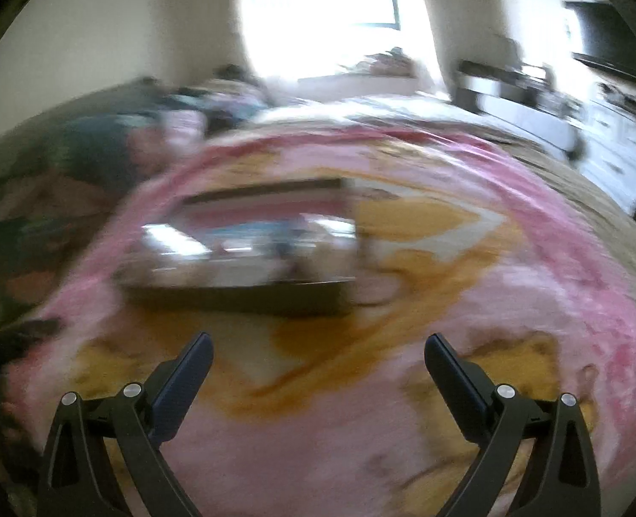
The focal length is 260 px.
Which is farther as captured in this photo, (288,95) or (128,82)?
(288,95)

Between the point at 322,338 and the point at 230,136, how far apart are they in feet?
3.58

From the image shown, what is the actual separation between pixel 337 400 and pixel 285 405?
0.04 m

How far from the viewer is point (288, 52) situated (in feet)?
6.91

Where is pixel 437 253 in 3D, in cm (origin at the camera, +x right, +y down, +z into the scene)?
(13.3, -0.6, 26.9)

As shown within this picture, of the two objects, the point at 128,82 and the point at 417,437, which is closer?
the point at 417,437

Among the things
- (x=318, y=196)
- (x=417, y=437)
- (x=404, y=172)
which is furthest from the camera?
(x=404, y=172)

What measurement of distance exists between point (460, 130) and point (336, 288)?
78.5cm

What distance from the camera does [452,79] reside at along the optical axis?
195.2 centimetres

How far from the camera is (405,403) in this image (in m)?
0.15

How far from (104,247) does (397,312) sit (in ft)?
1.79

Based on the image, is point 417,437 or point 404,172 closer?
point 417,437

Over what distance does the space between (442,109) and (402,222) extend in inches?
46.79

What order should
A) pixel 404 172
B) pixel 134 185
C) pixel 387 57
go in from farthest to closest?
pixel 387 57 > pixel 134 185 > pixel 404 172

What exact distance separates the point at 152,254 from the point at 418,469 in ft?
1.14

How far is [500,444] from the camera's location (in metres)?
0.04

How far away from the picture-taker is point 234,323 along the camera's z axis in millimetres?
226

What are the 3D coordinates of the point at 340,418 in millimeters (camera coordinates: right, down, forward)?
(15, 105, 149)

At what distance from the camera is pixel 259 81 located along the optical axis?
216.5 cm

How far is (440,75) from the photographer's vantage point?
75.19 inches

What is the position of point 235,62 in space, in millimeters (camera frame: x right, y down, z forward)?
(-879, -2082, 2097)

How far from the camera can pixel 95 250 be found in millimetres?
401

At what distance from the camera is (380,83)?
2.27 metres
